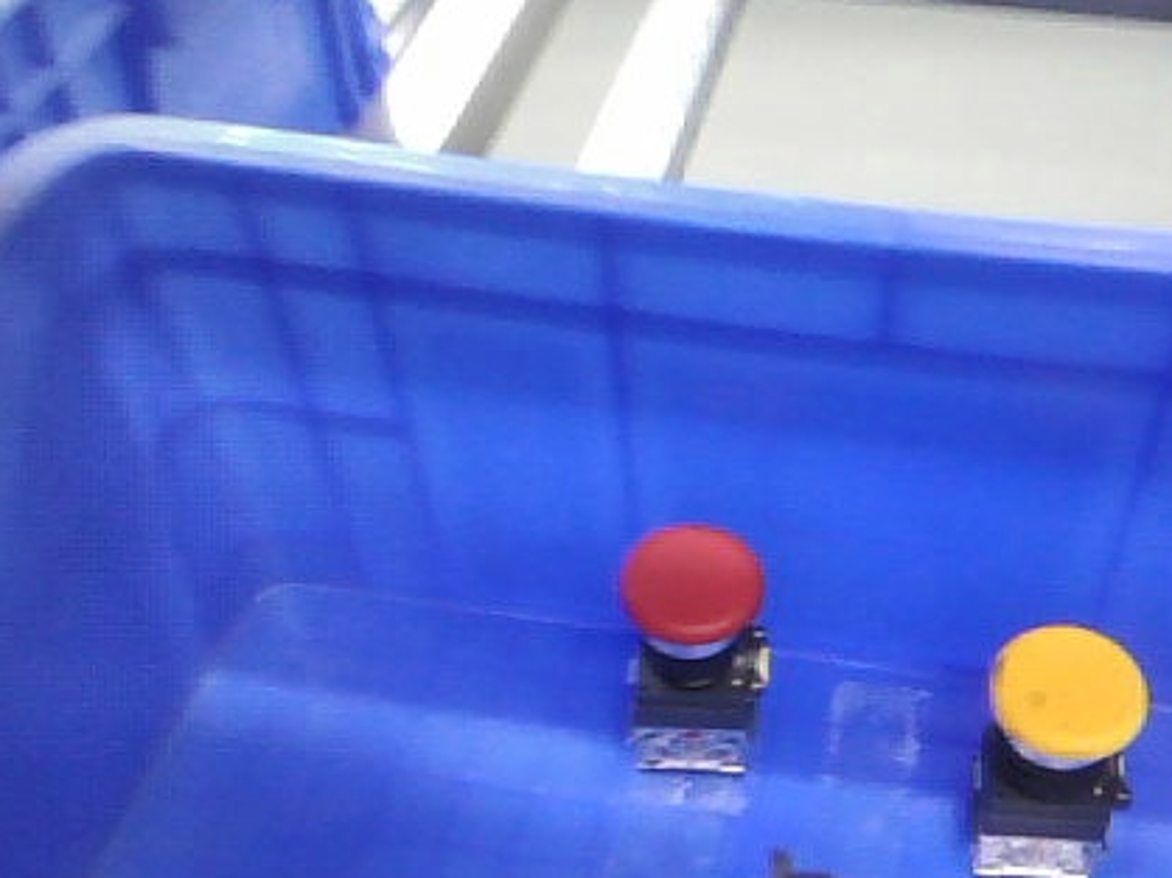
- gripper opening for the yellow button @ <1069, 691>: 4 cm
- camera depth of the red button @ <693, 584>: 36 cm
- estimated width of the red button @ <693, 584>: 4 cm
